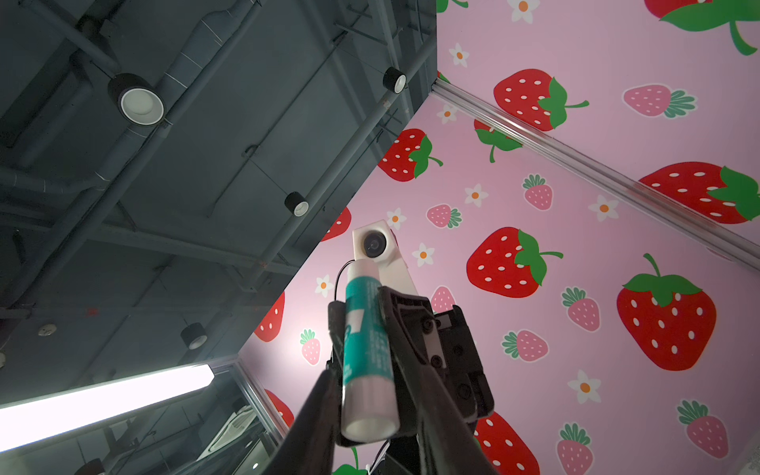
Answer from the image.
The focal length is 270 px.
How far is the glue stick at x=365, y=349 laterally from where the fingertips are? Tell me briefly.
Just about 0.5 cm left.
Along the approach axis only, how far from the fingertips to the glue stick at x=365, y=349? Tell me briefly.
1.3 cm from the fingertips.
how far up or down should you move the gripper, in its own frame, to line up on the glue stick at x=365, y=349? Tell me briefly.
Jog 0.1 cm up.
